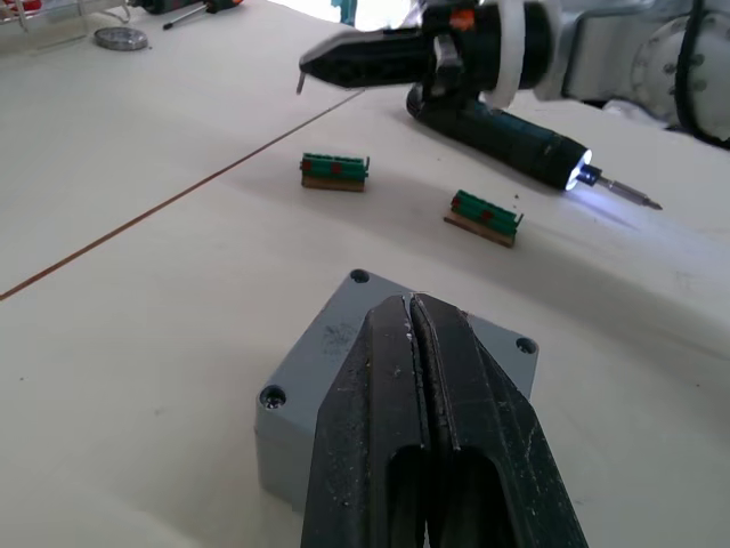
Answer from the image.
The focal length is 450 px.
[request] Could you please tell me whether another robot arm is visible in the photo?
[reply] Yes, it is.
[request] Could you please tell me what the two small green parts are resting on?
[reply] The white work surface
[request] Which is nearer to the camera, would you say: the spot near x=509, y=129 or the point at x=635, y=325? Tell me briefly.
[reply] The closer one is the point at x=635, y=325.
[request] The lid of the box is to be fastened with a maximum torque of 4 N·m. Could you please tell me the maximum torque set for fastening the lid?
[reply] The maximum torque for fastening the lid is 4 N·m.
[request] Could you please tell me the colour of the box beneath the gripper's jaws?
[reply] Grey
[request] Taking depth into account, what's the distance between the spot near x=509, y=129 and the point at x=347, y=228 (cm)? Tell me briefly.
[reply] 18.7 centimeters or so.
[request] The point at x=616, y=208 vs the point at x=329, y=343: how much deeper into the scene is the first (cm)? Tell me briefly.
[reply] Roughly 21.5 centimeters.
